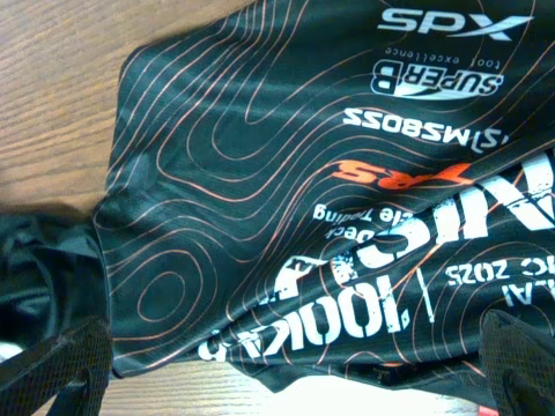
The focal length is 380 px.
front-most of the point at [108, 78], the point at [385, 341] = point at [385, 341]
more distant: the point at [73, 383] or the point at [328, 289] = point at [328, 289]
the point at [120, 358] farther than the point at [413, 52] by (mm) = 76
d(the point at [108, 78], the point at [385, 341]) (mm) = 256
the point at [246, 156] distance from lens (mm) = 241
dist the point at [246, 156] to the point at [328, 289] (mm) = 97
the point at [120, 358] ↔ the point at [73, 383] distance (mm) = 220
